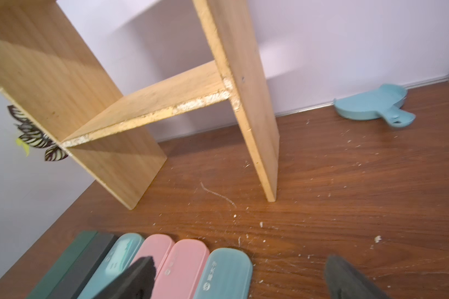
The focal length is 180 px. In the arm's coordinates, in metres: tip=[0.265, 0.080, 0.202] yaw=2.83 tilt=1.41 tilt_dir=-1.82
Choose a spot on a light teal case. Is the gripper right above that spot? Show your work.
Light teal case: at (221, 294)
Spot straight below the gripper: below the picture
Error right in the picture ~ -0.086 m
Error up in the picture ~ 0.058 m
Picture right, in the arm's axes = (cos(yaw), sin(yaw)) = (cos(2.83), sin(2.83)) = (-0.952, 0.307)
Picture up, in the arm's axes = (-sin(yaw), cos(yaw)) = (-0.307, -0.952)
Move = error right * picture right + error up * picture up = -0.086 * (-0.952, 0.307) + 0.058 * (-0.307, -0.952) = (0.064, -0.082) m
New position = tip + move = (0.265, 0.080) + (0.064, -0.082) = (0.329, -0.002) m
Distance to move = sqrt(0.064**2 + (-0.082)**2) = 0.104 m
Lined up (within 0.02 m)? 0.104 >= 0.02, so no
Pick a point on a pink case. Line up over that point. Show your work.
Pink case: at (156, 246)
Spot straight below the gripper: below the picture
Error right in the picture ~ -0.232 m
Error up in the picture ~ 0.154 m
Picture right, in the arm's axes = (cos(yaw), sin(yaw)) = (cos(2.83), sin(2.83)) = (-0.952, 0.307)
Picture up, in the arm's axes = (-sin(yaw), cos(yaw)) = (-0.307, -0.952)
Move = error right * picture right + error up * picture up = -0.232 * (-0.952, 0.307) + 0.154 * (-0.307, -0.952) = (0.174, -0.218) m
New position = tip + move = (0.265, 0.080) + (0.174, -0.218) = (0.439, -0.138) m
Distance to move = sqrt(0.174**2 + (-0.218)**2) = 0.279 m
Lined up before the move (within 0.02 m)? 0.279 >= 0.02, so no
